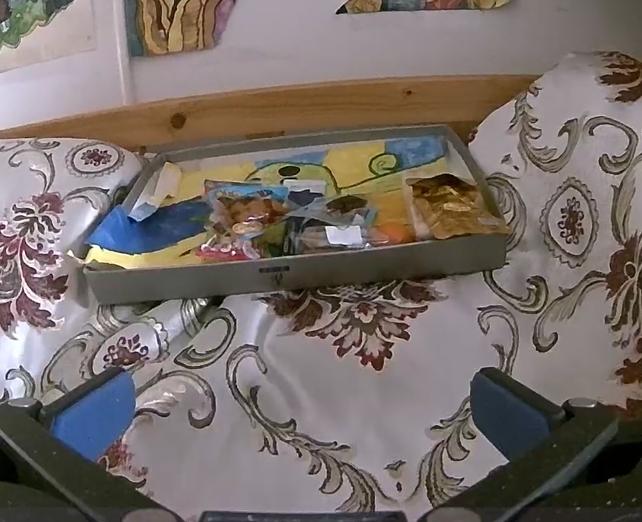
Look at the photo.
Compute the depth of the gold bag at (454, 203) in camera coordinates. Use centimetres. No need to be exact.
About 40 cm
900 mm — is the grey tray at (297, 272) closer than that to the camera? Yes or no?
Yes
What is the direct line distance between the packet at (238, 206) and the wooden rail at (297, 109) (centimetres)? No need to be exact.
About 21 cm
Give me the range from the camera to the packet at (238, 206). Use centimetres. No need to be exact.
About 44 cm
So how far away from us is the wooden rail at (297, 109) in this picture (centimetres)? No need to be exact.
About 60 cm
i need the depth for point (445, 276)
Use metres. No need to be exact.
About 0.40 m
